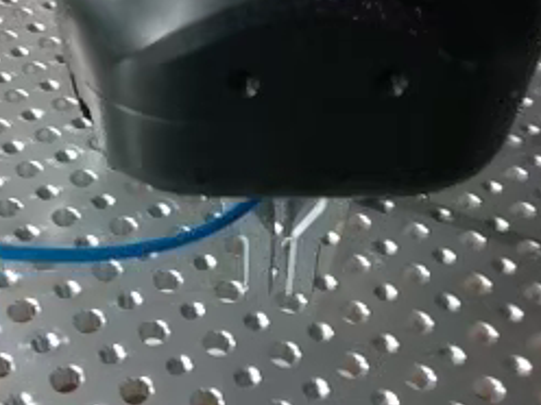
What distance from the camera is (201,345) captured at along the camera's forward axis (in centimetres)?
19.5

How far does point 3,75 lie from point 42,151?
53 mm

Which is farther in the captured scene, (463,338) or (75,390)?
(463,338)

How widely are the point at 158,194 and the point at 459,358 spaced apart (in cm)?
11.4

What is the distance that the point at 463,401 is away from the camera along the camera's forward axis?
19.3 centimetres

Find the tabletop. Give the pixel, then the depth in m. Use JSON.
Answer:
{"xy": [86, 393], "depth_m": 0.180}

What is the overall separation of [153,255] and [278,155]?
13.6 centimetres

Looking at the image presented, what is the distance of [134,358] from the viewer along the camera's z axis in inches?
7.44

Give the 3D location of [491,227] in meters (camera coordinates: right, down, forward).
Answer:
(0.079, 0.009, 0.245)

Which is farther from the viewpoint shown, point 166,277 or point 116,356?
point 166,277

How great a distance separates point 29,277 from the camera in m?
0.204

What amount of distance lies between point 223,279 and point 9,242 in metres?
0.071

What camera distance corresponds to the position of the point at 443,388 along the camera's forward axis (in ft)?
0.640

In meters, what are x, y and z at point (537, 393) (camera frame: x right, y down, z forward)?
(0.078, 0.056, 0.198)

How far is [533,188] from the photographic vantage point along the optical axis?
261 millimetres

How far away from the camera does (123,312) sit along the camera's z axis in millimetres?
200

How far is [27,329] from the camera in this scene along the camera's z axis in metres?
0.191

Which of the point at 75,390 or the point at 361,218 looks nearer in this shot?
the point at 75,390
